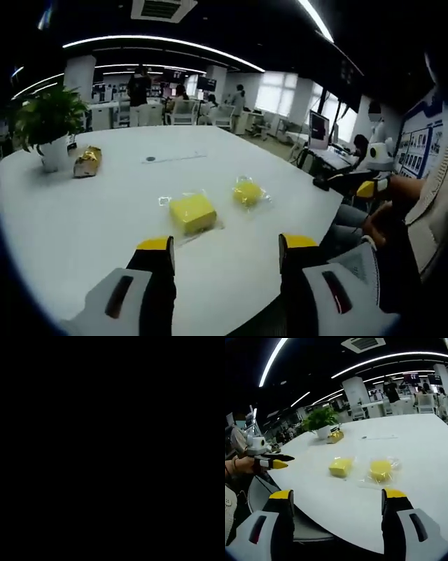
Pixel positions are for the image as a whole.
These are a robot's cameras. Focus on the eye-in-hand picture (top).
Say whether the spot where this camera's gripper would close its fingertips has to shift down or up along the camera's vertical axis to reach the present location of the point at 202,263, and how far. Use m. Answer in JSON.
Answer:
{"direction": "down", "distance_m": 0.128}

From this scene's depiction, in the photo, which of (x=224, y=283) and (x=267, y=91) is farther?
(x=267, y=91)

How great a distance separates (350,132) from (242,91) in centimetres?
342.4

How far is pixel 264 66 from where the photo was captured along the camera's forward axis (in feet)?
15.806

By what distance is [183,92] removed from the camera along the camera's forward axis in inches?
109.91

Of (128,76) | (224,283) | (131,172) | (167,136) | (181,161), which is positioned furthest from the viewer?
(128,76)

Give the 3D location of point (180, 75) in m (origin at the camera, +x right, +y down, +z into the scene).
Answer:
(-1.131, -2.253, 2.963)

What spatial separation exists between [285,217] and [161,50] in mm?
6019

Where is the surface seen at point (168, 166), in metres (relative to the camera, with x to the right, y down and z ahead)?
(-0.220, -0.007, 0.528)

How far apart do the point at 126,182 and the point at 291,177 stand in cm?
67.3

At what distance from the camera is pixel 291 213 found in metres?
0.414

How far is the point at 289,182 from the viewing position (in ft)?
1.994

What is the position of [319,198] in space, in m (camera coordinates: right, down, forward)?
(0.386, 0.127, 0.521)

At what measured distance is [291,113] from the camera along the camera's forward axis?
461.7 cm

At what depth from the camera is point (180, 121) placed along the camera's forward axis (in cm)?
279.0

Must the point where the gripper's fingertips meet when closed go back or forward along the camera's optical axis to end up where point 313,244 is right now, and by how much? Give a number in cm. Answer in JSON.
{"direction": "back", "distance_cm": 4.5}

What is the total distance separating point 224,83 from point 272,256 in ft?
24.083

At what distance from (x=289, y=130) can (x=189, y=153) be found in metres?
4.738

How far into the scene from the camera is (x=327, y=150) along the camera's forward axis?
3.059 feet

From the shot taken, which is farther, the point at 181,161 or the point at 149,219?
the point at 181,161

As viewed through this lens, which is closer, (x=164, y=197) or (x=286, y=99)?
(x=164, y=197)

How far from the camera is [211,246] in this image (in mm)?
273

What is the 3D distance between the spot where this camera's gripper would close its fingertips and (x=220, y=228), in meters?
0.220

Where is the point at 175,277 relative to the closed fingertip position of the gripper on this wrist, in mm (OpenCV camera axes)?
(-86, 138, 69)

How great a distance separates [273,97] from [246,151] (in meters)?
5.154

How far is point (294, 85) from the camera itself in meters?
4.295

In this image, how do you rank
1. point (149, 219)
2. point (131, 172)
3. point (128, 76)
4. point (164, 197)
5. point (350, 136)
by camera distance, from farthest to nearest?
point (128, 76) > point (350, 136) > point (131, 172) > point (164, 197) > point (149, 219)
